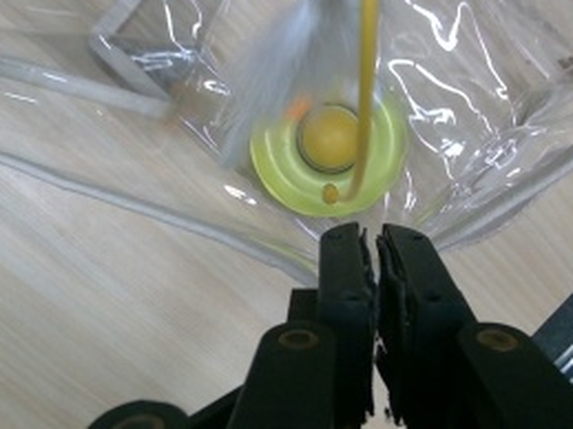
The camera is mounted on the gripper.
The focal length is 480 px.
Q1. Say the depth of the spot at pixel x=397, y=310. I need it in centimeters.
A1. 8.3

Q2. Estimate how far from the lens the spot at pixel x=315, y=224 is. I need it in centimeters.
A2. 31.4

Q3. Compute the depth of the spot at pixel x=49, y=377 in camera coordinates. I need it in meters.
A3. 0.319

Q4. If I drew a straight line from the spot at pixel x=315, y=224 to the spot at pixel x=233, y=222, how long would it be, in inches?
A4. 2.1

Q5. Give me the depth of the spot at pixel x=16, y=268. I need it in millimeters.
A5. 307

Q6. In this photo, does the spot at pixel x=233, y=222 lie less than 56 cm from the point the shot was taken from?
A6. yep

